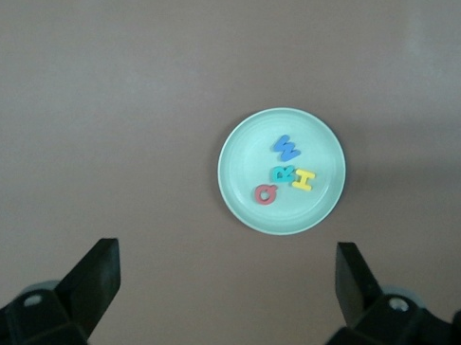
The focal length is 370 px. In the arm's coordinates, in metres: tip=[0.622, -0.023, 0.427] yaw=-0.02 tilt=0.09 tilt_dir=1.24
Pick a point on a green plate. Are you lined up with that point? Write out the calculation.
Green plate: at (249, 157)
Spot straight below the gripper: (238, 160)
Gap right in the image ≈ 0.018 m
Gap up in the image ≈ 0.003 m
Image right, in the arm's axes = (cos(yaw), sin(yaw)) = (cos(-0.02), sin(-0.02)) = (1.000, -0.020)
Image up, in the arm's axes = (-sin(yaw), cos(yaw)) = (0.020, 1.000)
Move = gap right × image right + gap up × image up = 0.018 × (1.000, -0.020) + 0.003 × (0.020, 1.000) = (0.018, 0.003) m
Target = tip + move = (0.622, -0.023) + (0.018, 0.003) = (0.640, -0.020) m
Distance to move = √(0.018² + 0.003²) = 0.018 m
Lined up (within 0.02 m)? 0.018 < 0.02, so yes
